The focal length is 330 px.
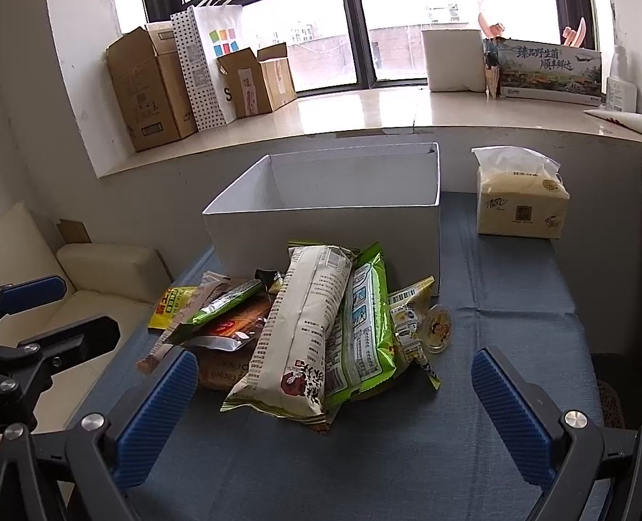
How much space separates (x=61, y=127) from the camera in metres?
0.748

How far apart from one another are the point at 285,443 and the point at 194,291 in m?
0.234

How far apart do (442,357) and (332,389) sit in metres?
0.123

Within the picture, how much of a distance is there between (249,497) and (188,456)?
0.078 metres

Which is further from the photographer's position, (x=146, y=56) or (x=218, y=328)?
(x=146, y=56)

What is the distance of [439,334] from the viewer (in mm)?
303

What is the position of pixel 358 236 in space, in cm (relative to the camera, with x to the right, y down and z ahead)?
(4.1, -2.6, 35.3)

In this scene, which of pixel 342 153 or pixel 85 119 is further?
pixel 85 119

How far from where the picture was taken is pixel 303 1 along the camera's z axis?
0.866 meters

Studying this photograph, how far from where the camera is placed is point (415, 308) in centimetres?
27.5

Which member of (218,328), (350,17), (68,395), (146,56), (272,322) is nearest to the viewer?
(272,322)

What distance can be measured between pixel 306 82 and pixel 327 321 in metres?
1.058

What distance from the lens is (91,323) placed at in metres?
0.124

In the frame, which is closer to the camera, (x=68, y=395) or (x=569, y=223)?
(x=569, y=223)

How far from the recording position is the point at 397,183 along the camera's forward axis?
50.6 centimetres

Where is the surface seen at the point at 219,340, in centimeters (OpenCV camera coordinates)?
(-9.6, 7.6, 29.7)

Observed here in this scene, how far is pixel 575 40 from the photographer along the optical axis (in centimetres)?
50.9

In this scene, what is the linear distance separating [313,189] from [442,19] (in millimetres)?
787

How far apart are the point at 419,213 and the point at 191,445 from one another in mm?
323

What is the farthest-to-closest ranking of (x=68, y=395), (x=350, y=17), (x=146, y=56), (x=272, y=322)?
(x=350, y=17)
(x=146, y=56)
(x=68, y=395)
(x=272, y=322)

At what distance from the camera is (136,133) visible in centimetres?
91.2

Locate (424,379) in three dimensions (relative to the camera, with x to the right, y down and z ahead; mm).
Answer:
(97, 113, 285)

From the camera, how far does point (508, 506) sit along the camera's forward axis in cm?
16.7
